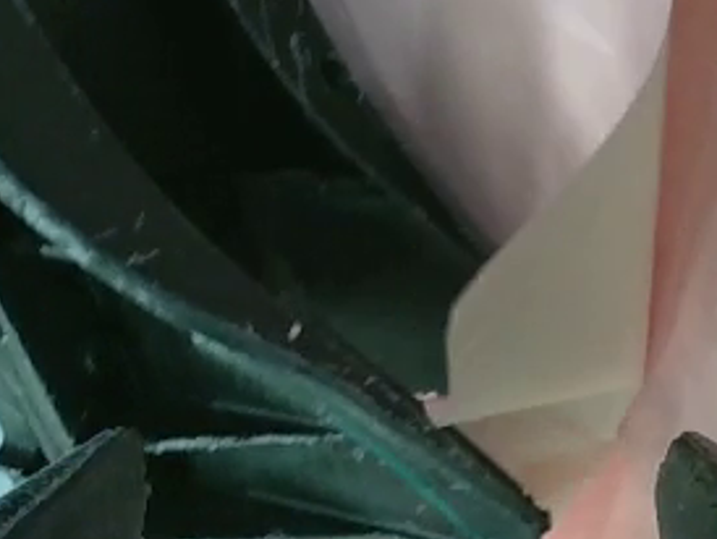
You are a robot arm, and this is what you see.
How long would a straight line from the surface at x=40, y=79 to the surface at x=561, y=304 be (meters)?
0.085

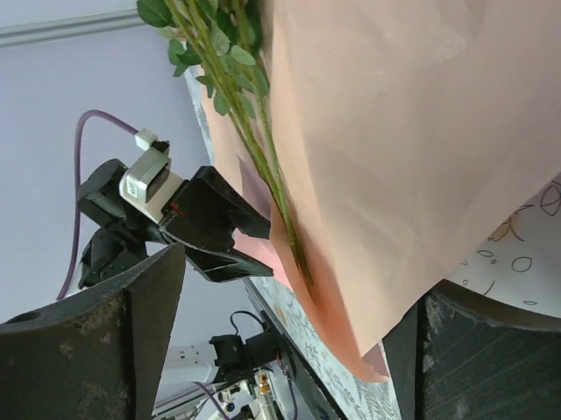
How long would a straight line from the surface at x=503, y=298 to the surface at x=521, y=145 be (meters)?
0.065

